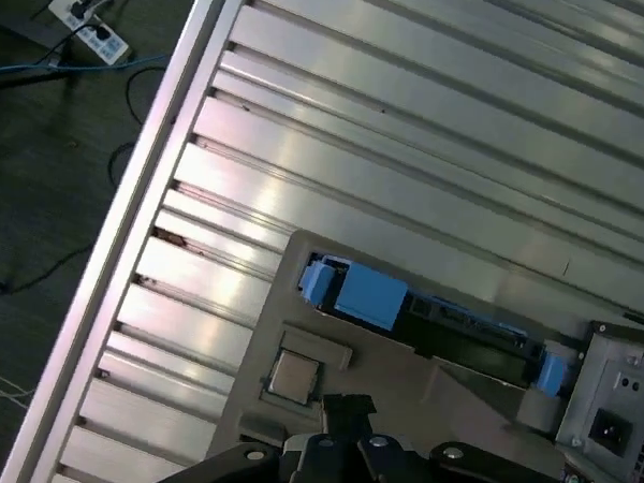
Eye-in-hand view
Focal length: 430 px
Along the camera's viewing axis, the disk at (449, 336) is 0.184 meters out.
In camera coordinates, the chip at (293, 376) has a depth of 0.318 meters.
The point at (87, 332) appears at a camera distance of 0.335 meters.
The estimated depth of the point at (599, 350) from the camera is 0.334 meters.
The distance from the camera to the point at (410, 180) is 0.345 meters.
The photo places the point at (24, 308) at a depth of 1.147 meters.
The z-distance from the camera to the point at (194, 337) is 0.333 meters.
The point at (632, 62) appears at a camera distance of 0.357 meters.
